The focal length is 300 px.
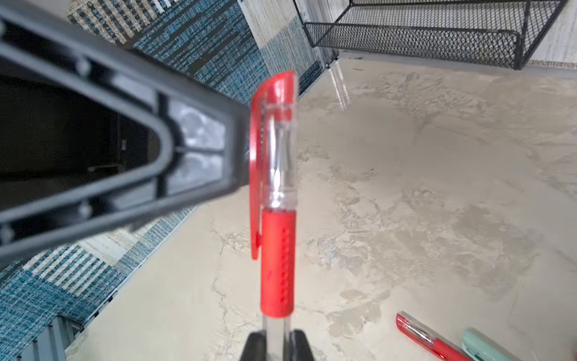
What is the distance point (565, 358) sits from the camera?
0.798 ft

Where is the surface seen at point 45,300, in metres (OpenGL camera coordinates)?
(-0.405, -0.186, -0.479)

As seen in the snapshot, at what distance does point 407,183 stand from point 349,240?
0.338ft

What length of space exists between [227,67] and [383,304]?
45.7cm

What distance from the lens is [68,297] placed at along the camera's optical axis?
0.502 meters

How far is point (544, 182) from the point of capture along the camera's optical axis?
0.330 meters

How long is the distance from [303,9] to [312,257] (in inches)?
19.09

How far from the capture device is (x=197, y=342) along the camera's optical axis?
14.52 inches

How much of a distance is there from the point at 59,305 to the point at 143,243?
0.521 feet

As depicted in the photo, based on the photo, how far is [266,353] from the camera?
0.086 meters

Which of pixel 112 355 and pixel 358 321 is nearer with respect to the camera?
pixel 358 321

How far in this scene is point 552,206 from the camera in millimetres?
313

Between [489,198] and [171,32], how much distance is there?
0.498 m

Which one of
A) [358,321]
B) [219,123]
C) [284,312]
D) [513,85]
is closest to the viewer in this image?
[219,123]

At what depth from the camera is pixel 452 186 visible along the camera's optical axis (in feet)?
1.203

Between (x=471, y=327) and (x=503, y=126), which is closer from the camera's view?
(x=471, y=327)

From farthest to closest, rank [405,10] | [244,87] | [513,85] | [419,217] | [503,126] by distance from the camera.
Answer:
1. [244,87]
2. [405,10]
3. [513,85]
4. [503,126]
5. [419,217]

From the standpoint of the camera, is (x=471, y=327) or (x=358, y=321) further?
(x=358, y=321)

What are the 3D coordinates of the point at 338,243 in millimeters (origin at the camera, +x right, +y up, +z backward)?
(61, -74, -378)

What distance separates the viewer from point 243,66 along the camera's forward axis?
0.584 meters

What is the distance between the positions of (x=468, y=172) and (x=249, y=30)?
1.433 feet

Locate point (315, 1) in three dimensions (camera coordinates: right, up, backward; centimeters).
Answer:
(5.4, 34.3, -61.9)

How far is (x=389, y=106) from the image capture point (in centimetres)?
49.4
